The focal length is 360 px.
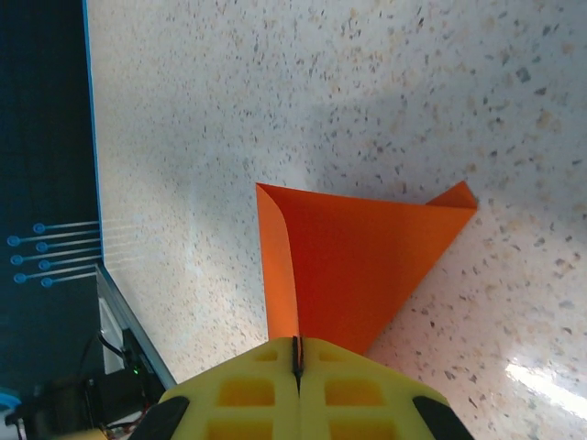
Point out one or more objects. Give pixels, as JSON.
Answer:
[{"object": "orange paper", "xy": [368, 256]}]

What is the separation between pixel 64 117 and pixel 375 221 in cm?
68.0

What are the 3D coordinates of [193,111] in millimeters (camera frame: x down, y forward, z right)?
(-93, 295, -84)

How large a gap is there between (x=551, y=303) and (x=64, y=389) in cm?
50.4

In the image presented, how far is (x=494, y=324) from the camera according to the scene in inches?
5.06

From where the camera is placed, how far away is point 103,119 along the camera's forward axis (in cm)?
53.1

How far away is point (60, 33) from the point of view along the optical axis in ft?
1.893

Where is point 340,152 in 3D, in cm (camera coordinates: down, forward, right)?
(-3.5, 17.5, 2.2)

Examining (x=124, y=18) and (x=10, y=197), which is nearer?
(x=124, y=18)

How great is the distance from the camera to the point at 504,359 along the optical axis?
0.127 meters

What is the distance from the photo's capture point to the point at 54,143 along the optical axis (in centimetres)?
62.0

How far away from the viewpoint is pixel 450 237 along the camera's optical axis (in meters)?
0.132

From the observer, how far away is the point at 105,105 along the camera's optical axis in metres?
0.516

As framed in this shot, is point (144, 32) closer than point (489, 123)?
No

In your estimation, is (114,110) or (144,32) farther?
(114,110)

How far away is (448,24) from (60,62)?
26.35 inches

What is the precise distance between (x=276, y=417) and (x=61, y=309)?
814 mm

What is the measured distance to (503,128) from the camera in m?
0.118
